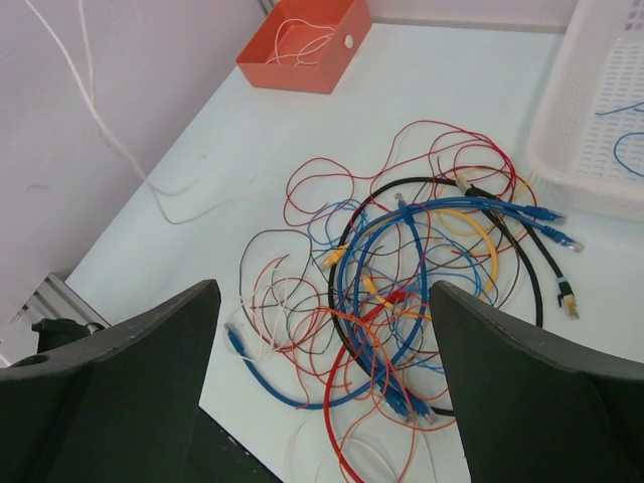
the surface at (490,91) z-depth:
56.5 cm
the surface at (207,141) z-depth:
74.8 cm
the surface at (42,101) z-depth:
63.0 cm
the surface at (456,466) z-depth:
37.2 cm
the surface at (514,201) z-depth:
47.4 cm
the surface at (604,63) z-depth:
50.8 cm
